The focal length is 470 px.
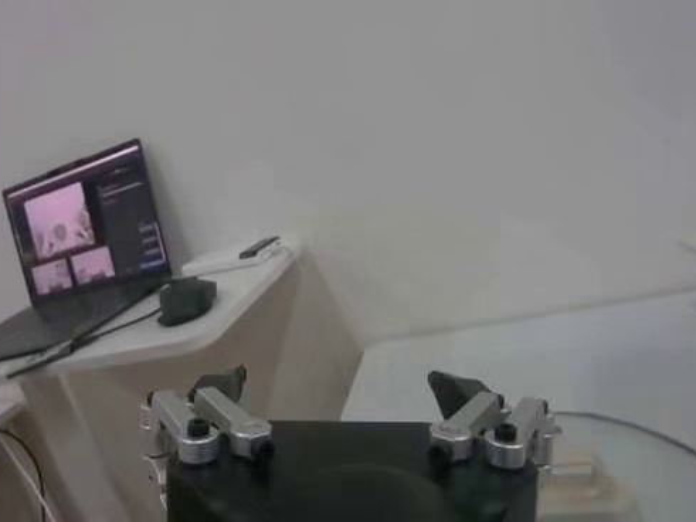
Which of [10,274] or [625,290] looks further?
[10,274]

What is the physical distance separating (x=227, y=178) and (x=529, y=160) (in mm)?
474

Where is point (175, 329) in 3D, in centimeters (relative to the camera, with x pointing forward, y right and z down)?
(51.8, -19.7, 7.8)

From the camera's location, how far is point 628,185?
654mm

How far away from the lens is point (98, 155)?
80.8 cm

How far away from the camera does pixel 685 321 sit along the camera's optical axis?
603mm

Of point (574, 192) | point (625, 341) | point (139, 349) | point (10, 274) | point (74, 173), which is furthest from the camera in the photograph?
point (10, 274)

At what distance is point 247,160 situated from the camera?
766 millimetres

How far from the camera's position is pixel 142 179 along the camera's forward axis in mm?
796

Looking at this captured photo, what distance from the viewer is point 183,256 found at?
850 millimetres

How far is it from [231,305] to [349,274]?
27.6cm

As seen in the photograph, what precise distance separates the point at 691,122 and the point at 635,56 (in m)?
0.111

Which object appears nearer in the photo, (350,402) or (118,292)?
(350,402)

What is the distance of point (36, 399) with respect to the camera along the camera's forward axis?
1057 mm

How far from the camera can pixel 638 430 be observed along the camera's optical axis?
46.3 cm

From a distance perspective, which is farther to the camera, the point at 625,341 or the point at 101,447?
the point at 101,447

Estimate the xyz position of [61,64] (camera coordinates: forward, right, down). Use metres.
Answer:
(0.785, -0.504, -0.344)

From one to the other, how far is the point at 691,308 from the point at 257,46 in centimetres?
70.6

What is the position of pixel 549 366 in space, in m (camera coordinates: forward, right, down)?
(0.601, 0.253, 0.133)

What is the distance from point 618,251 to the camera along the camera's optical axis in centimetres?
68.2

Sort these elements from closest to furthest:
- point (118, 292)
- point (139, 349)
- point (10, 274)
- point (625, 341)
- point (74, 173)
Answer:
point (139, 349) → point (625, 341) → point (118, 292) → point (74, 173) → point (10, 274)

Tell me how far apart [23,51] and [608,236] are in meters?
1.012

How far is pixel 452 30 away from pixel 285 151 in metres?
0.298
